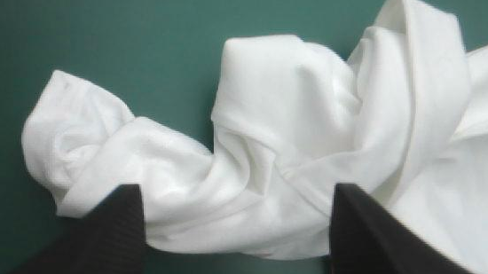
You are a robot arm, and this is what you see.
the bunched cloth near (267, 148) sideways distance from gripper (centimetres; use signs: + is right) = 1.2
the bunched cloth near (267, 148) forward distance from tips along the gripper's pointing direction (centimetres) = 7.1
